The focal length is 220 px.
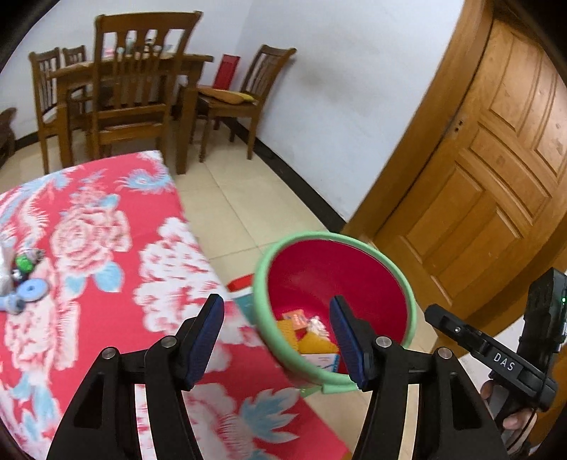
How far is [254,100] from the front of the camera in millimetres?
1339

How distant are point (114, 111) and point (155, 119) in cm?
21.0

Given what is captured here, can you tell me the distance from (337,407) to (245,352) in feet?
2.37

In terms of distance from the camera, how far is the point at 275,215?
4.087 feet

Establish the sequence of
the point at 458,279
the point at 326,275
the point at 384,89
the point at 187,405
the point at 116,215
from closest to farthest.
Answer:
the point at 187,405
the point at 116,215
the point at 326,275
the point at 384,89
the point at 458,279

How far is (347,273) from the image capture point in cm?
40.0

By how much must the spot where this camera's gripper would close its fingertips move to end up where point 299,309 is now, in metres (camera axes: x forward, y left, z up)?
(0.347, -0.048, -0.119)

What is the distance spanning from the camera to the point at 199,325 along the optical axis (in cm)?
8.4

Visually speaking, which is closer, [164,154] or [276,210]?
[164,154]

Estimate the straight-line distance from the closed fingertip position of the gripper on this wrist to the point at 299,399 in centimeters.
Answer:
10.9

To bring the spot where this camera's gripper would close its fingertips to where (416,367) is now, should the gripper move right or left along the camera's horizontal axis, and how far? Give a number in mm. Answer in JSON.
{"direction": "right", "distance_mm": 52}

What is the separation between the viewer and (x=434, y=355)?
61mm

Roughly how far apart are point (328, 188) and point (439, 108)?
0.79 m

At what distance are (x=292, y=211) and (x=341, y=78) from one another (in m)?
0.87

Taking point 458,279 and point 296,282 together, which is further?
point 458,279

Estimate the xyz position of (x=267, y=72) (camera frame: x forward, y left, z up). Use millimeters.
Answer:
(1192, 84, 1196)

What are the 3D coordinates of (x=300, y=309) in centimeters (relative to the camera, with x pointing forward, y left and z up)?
(48.1, -4.9, -15.3)

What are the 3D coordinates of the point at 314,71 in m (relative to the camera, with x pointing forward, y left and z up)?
(1.055, -0.224, 1.075)

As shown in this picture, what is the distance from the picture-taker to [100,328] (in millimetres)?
135

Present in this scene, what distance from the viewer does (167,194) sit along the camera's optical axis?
28.1 cm

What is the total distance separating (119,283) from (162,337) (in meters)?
0.07

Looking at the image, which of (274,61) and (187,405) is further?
(274,61)

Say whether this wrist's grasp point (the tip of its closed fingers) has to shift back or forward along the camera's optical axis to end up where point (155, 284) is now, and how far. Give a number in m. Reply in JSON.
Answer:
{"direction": "forward", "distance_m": 0.058}

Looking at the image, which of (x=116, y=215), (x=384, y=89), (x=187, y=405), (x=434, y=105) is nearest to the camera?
(x=187, y=405)

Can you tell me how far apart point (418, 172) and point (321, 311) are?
1.00 meters

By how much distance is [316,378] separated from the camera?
0.21 meters

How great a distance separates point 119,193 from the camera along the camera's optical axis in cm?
25.0
